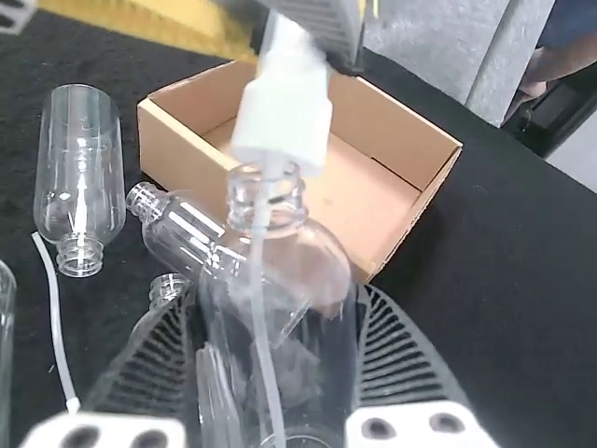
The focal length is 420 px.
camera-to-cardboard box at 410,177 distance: 32.3 cm
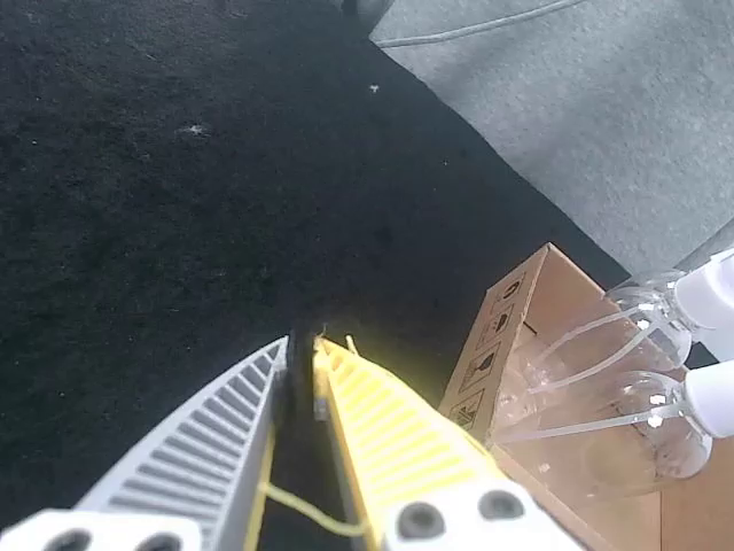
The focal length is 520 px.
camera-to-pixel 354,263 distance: 27.9 cm
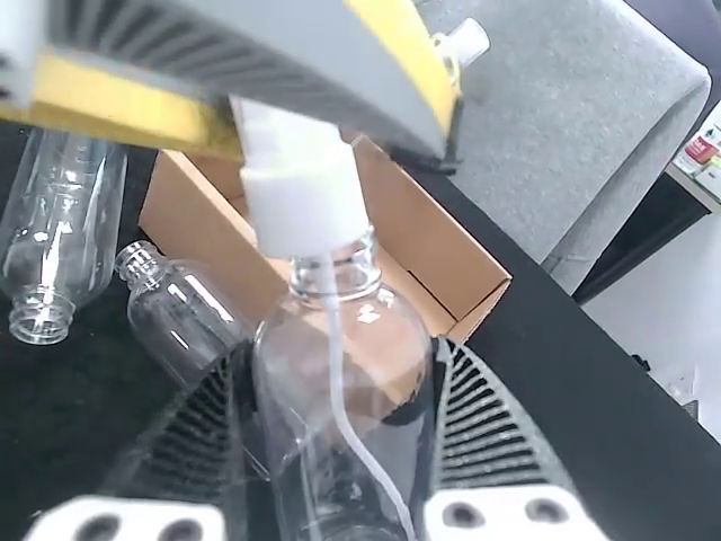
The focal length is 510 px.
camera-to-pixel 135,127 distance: 8.9 cm
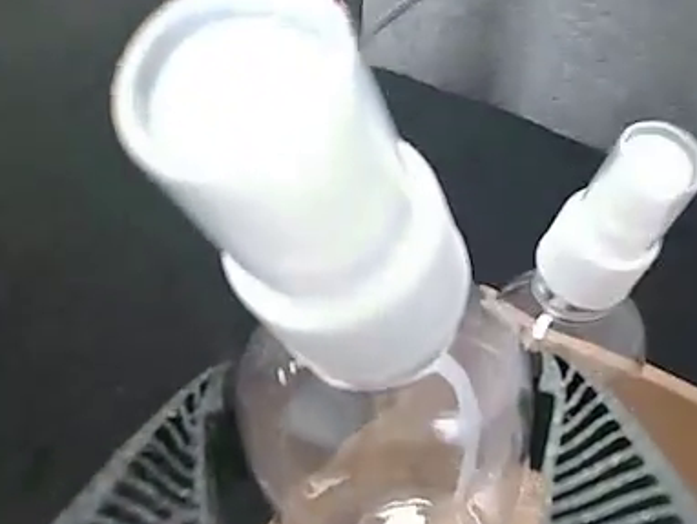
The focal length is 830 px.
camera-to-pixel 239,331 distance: 32.7 cm
